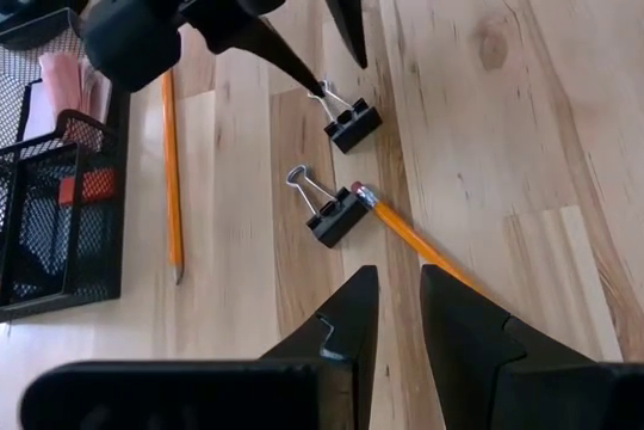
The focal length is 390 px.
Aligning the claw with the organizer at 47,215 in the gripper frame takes 25.6cm to the left and 4.1cm down.
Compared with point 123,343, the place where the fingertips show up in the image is higher.
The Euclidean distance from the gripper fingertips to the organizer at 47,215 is 31.3cm.
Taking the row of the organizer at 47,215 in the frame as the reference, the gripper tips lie below it.
